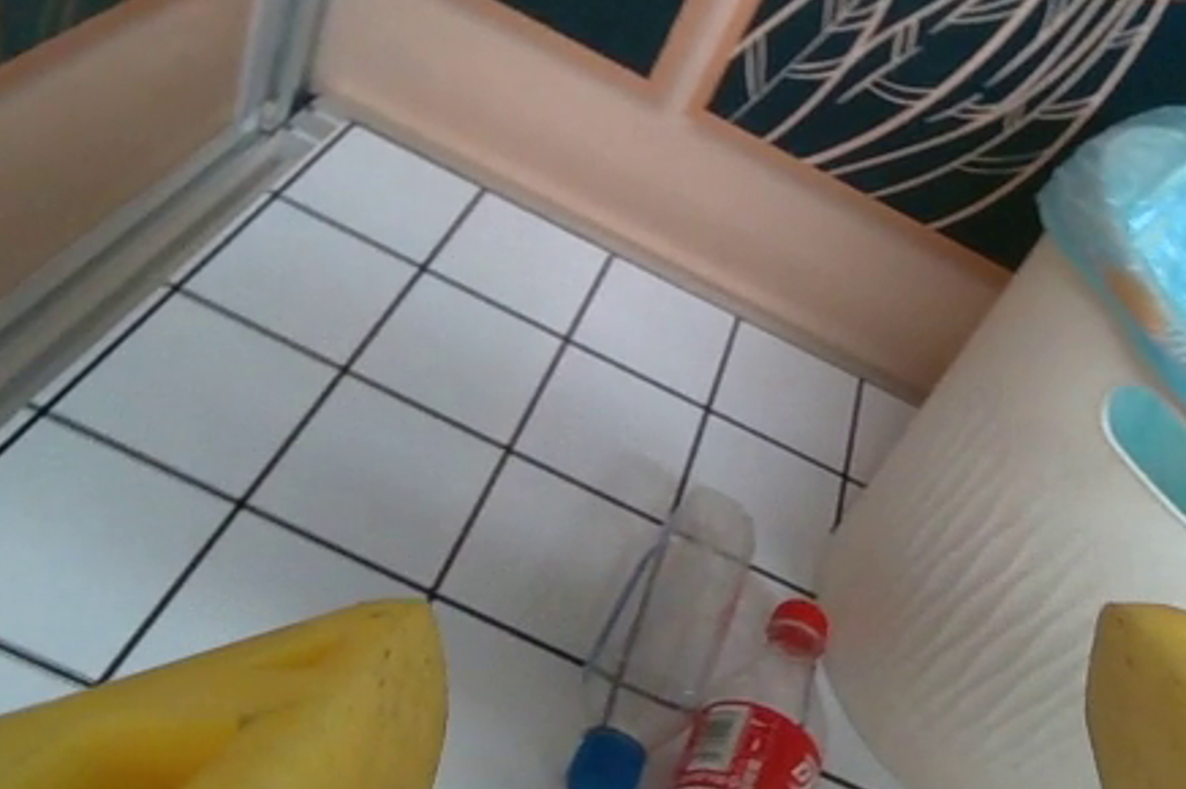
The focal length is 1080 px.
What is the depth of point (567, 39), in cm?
72.1
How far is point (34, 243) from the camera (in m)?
0.557
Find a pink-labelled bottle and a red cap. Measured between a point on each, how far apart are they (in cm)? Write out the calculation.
Pink-labelled bottle: at (746, 774), depth ≈ 45.4 cm
Red cap: at (795, 624), depth ≈ 55.5 cm
Difference across the image ≈ 3.9 cm
Depth difference = 55.5 − 45.4 = 10.1 cm
Distance = √(difference across the image² + depth difference²) = √(3.9² + 10.1²) = 10.8 cm
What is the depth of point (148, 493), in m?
0.490
